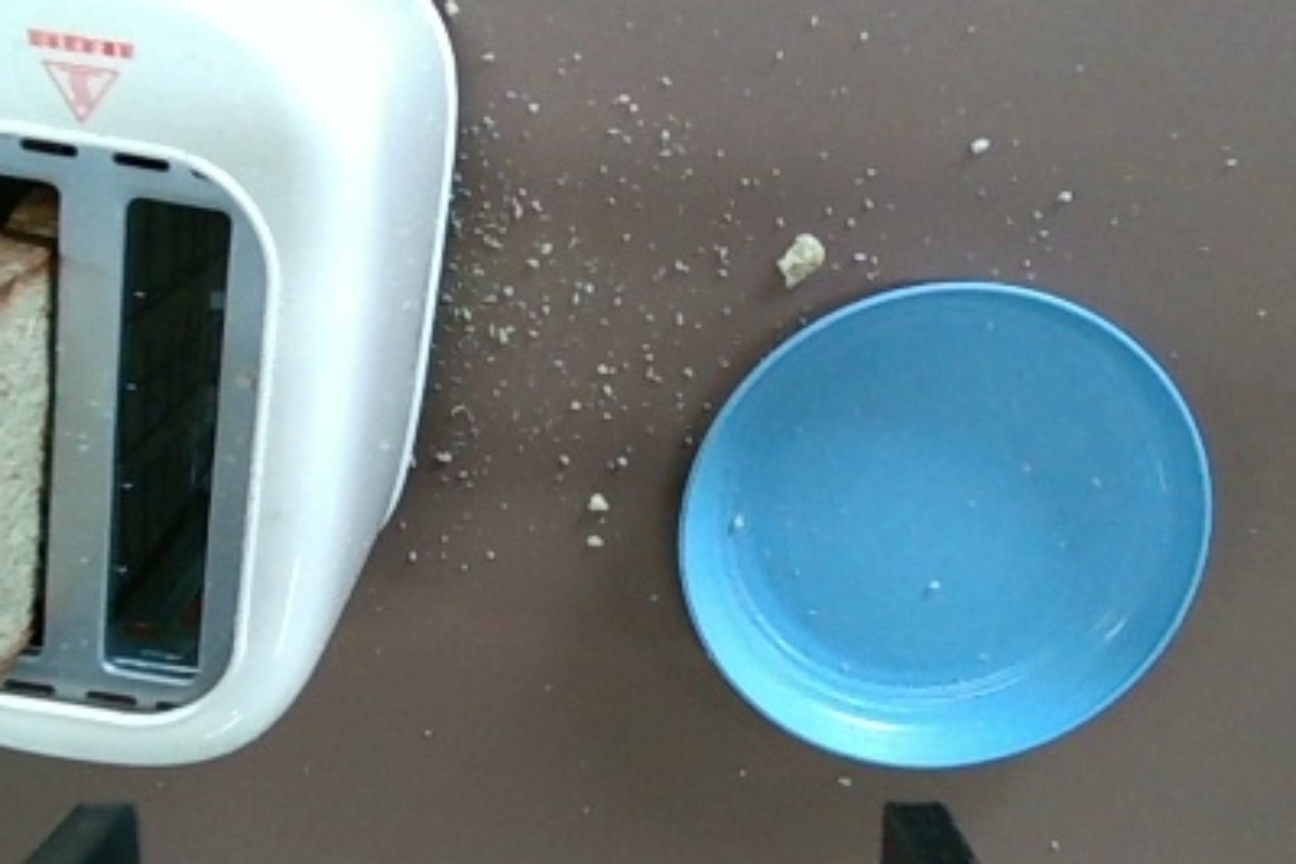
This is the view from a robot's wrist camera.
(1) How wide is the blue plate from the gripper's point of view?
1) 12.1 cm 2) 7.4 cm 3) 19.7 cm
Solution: 3
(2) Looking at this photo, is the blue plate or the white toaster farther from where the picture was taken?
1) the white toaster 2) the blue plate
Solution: 2
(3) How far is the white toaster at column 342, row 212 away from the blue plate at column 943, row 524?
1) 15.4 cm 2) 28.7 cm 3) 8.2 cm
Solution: 2
